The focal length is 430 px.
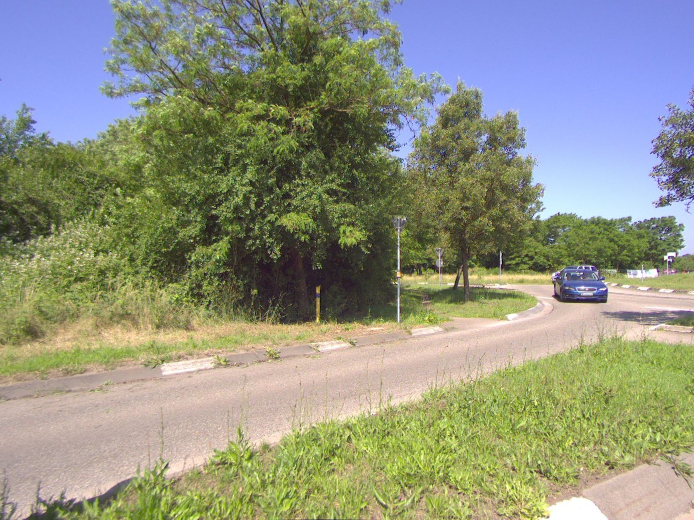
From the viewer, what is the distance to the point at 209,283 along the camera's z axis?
36.6ft

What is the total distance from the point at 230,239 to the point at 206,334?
8.70 feet

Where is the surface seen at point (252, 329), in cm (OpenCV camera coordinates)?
(-214, 150, 950)

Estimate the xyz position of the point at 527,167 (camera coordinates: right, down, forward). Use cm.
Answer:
(676, -337, 1648)

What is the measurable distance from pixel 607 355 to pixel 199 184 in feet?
28.5

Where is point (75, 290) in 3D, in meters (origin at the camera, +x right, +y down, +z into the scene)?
(-6.62, 0.71, 10.07)

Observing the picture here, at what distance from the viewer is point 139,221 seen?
35.2ft

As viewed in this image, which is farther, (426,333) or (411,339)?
(426,333)

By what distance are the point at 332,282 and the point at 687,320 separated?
9711 millimetres

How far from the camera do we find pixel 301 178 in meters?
9.83

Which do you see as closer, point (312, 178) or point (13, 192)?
point (312, 178)

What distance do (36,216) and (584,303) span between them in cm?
2001

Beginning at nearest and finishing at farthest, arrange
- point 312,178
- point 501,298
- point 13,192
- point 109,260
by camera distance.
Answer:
1. point 312,178
2. point 109,260
3. point 13,192
4. point 501,298

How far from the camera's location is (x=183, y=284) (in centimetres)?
1142

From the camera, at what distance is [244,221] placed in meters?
10.3

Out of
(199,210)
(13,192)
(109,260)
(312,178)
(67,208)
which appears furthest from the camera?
(67,208)

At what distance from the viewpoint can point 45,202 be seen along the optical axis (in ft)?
47.9

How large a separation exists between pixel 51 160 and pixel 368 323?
1542 cm

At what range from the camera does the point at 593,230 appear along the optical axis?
173 feet

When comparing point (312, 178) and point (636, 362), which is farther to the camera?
point (312, 178)

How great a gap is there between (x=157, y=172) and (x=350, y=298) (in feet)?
26.8

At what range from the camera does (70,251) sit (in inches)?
436

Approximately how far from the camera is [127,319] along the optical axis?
9.10 m
